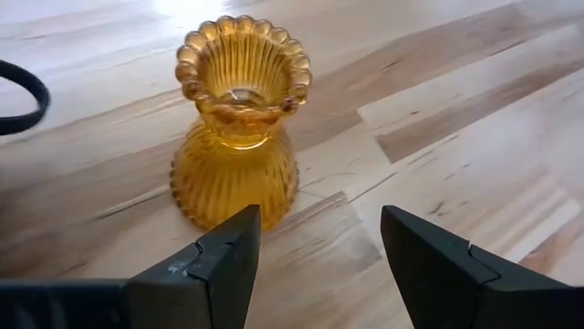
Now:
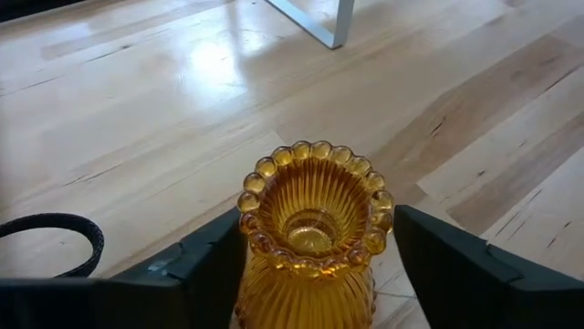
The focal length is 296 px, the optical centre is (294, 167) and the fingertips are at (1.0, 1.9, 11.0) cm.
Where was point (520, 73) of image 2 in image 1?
[477, 34]
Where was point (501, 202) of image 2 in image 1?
[421, 139]
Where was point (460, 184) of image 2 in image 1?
[393, 118]
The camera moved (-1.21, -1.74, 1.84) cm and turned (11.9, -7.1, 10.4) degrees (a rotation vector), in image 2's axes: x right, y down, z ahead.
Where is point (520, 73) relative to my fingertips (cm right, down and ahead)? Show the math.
In image 1: (477, 34)
Lens distortion: small
Corrected for the turn = (477, 34) rotated by (-11.9, 7.1, -10.4) degrees = (491, 62)
Disparity in x = 491 - 520 = -29 px
Pixels from centre = 491 - 294 = 197 px
Depth = (focal length * move right - pixels from centre * move ahead) / disparity = (296 * (-1.21) - 197 * 1.84) / (-29) = (-358.16 - 362.48) / (-29) = -720.64 / (-29) = 24.8 cm
Right of the camera: about 19.2 cm
Down from the camera: about -8.0 cm
From the fingertips = (right, down, depth) - fingertips = (19.2, -8.0, 24.8) - (1.0, 1.9, 11.0) = (18.2, -9.9, 13.8) cm
Between the fingers? no
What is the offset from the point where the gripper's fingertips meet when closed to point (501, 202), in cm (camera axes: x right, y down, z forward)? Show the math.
In image 1: (421, 139)
Lens distortion: small
Corrected for the turn = (421, 139) rotated by (-11.9, 7.1, -10.4) degrees = (464, 173)
Disparity in x = 464 - 501 = -37 px
Pixels from centre = 464 - 294 = 170 px
Depth = (focal length * move right - pixels from centre * move ahead) / disparity = (296 * (-1.21) - 170 * 1.84) / (-37) = (-358.16 - 312.8) / (-37) = -670.96 / (-37) = 18.1 cm
Right of the camera: about 12.8 cm
Down from the camera: about 2.2 cm
From the fingertips = (right, down, depth) - fingertips = (12.8, 2.2, 18.1) - (1.0, 1.9, 11.0) = (11.8, 0.3, 7.1) cm
Between the fingers? no
